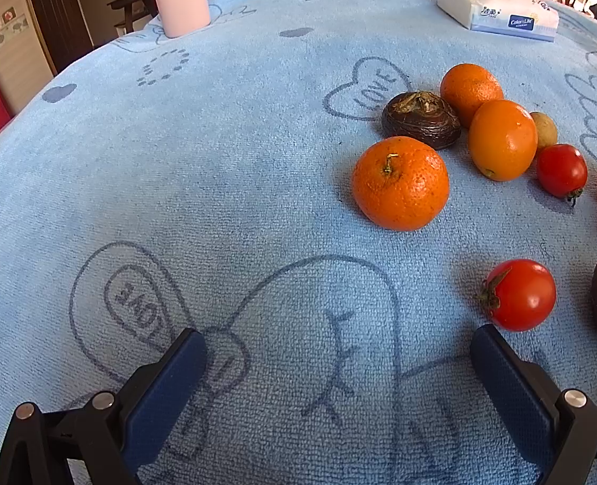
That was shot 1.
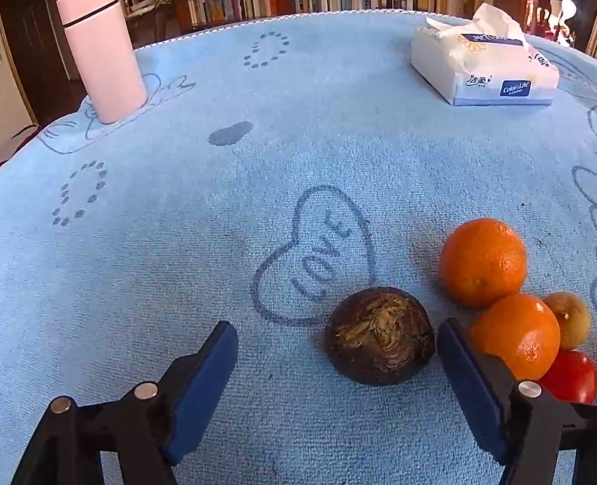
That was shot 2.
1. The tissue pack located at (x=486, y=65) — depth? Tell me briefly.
Maybe 200mm.
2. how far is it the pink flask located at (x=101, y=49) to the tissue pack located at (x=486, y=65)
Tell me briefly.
About 348mm, straight-line.
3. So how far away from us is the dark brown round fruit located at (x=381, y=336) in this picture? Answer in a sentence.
The camera is 105mm from the dark brown round fruit located at (x=381, y=336).
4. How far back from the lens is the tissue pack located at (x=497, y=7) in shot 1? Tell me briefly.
Roughly 217mm.
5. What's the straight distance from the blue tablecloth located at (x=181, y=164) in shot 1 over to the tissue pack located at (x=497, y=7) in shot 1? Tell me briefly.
Roughly 325mm.
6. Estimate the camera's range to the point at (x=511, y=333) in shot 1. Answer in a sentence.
I'd say 97mm.
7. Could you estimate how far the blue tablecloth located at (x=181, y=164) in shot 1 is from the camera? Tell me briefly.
Estimated at 170mm.
